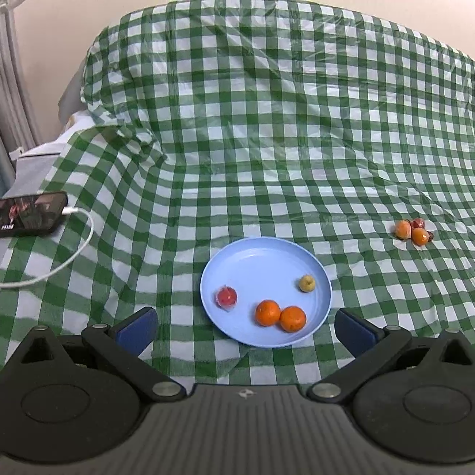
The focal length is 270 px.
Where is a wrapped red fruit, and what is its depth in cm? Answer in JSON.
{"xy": [226, 296], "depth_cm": 38.8}
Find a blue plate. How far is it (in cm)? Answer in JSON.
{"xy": [256, 256], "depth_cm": 46.5}
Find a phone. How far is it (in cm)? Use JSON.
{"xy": [21, 215], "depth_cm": 27.2}
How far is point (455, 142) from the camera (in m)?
0.639
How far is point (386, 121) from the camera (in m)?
0.625
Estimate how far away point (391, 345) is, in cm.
7.8
